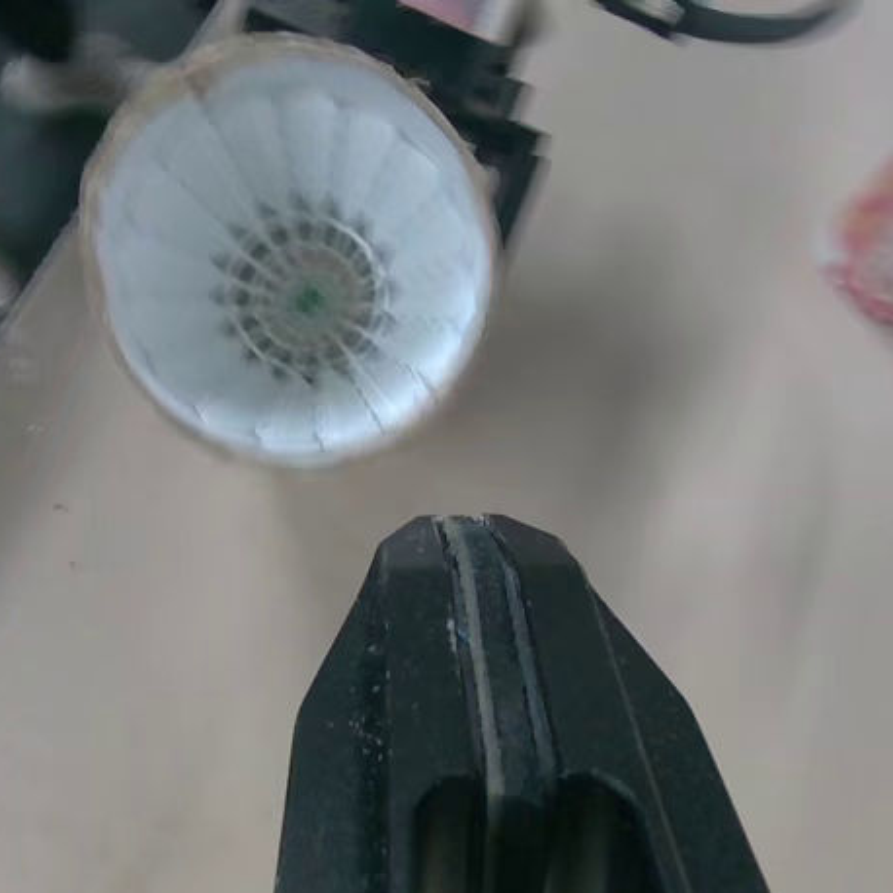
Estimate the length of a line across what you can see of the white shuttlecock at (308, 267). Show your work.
Real size ≈ 7.1 cm
Opposite edges: (136, 95), (439, 398)
Apparent size = √((439 - 136)² + (398 - 95)²) = 429 px
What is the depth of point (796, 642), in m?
0.259
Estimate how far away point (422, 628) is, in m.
0.067
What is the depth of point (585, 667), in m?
0.065
